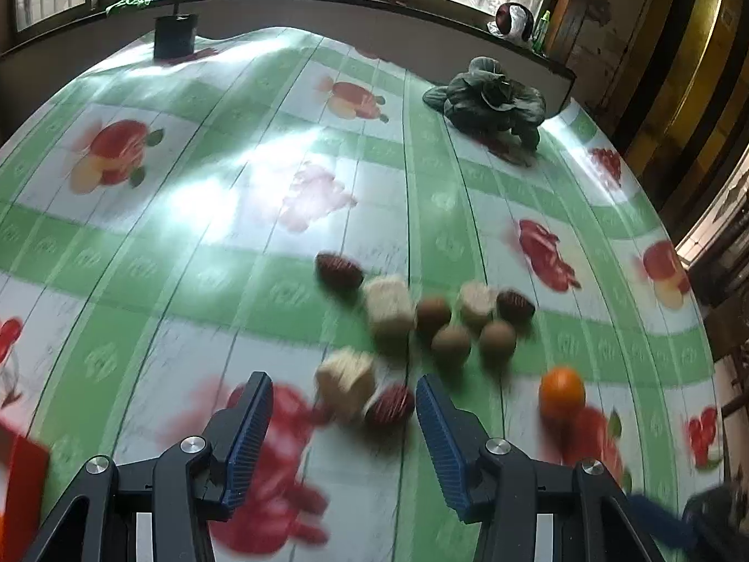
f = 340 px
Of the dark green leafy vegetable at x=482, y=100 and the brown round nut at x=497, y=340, the brown round nut is less tall.
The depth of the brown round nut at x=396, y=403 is 15.5 centimeters.
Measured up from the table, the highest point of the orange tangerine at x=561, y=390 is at 2.6 centimeters.
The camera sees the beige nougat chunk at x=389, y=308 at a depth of 17.7 centimeters.
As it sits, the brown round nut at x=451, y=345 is 2.0 centimeters tall.
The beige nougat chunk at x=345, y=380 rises 2.7 centimeters from the table.
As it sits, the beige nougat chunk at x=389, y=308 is 2.5 centimeters tall.
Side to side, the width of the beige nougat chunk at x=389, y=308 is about 2.5 centimeters.
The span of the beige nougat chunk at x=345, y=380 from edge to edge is 2.8 centimeters.
